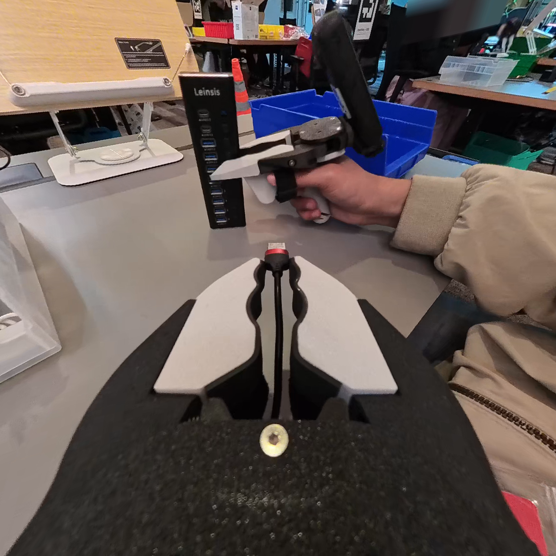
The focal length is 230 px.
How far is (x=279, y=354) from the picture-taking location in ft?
0.470

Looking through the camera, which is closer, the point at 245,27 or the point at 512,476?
the point at 512,476

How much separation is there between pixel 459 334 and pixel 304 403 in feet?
0.812

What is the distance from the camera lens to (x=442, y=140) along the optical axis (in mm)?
1662

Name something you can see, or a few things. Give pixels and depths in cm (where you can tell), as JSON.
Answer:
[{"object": "white stand", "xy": [114, 162], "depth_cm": 45.8}, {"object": "tall black USB hub", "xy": [210, 99], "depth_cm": 22.8}, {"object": "red band", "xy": [277, 251]}, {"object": "grey table", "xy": [120, 240], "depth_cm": 30.8}, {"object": "blue bin", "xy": [400, 135], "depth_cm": 47.6}]

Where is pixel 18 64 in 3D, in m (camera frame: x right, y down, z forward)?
(-0.337, -0.277, 0.303)

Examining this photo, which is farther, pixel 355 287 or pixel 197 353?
pixel 355 287

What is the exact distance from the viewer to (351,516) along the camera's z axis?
0.040 meters

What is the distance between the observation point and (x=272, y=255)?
136mm

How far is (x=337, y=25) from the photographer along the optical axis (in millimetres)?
188

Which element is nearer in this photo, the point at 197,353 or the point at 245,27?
the point at 197,353

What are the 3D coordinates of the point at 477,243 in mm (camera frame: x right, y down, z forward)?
(201, -35, 234)

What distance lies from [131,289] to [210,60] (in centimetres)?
504.2

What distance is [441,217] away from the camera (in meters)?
0.258

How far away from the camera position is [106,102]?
1.174 ft

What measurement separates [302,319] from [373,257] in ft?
0.807

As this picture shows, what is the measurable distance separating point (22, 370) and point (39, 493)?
95 millimetres

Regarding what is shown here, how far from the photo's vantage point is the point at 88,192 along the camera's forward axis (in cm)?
39.2
